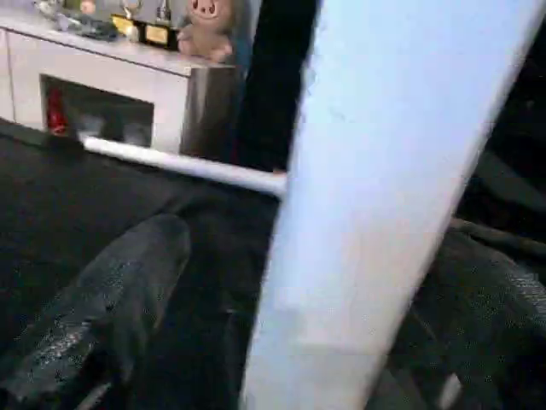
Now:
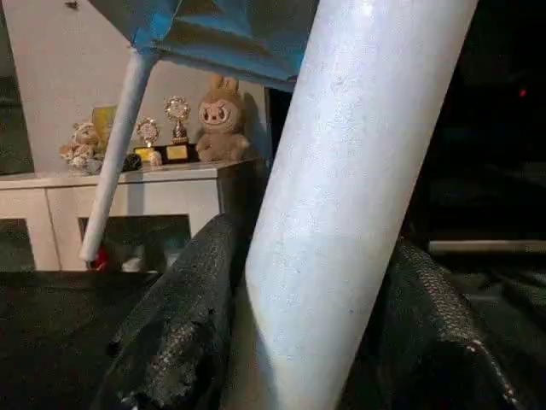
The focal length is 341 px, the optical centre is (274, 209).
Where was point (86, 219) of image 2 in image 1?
[48, 77]
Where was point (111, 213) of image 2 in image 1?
[75, 79]
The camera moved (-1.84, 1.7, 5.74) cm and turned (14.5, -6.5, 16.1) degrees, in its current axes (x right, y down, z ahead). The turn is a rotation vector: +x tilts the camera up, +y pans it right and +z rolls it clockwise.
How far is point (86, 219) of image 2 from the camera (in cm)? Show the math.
Match in image 1: (48, 77)
Lens distortion: small
Without the rotation = (48, 77) rotated by (-14.5, 6.5, -16.1) degrees = (94, 228)
Parallax in y = 228 − 219 = 9 px, too small to triangulate
Depth ≈ 65.6 cm
